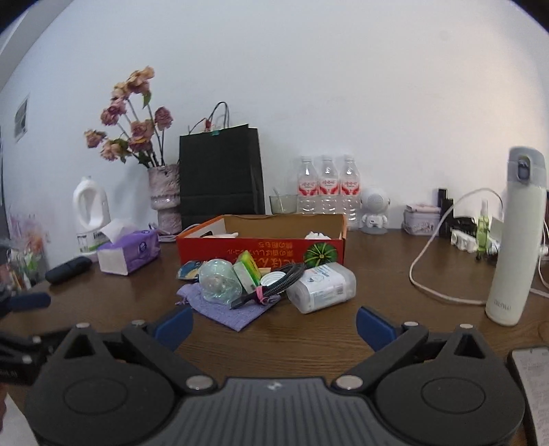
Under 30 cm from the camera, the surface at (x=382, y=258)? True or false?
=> false
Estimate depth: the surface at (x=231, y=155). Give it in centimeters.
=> approximately 69.9 cm
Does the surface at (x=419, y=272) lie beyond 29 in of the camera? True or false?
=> false
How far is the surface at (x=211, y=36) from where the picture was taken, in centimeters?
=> approximately 68.1 cm
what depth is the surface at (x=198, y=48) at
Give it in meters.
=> approximately 0.706 m
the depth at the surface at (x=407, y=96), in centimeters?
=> approximately 61.2 cm
